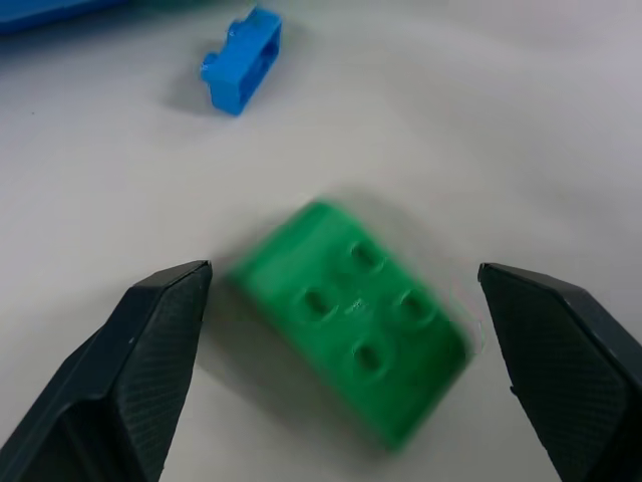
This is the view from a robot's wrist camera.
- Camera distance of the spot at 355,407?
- 85 mm
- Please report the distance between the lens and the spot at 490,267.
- 101 mm
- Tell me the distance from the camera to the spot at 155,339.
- 67 mm
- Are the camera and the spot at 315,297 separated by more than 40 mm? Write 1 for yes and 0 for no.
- 1
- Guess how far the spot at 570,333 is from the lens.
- 68 mm
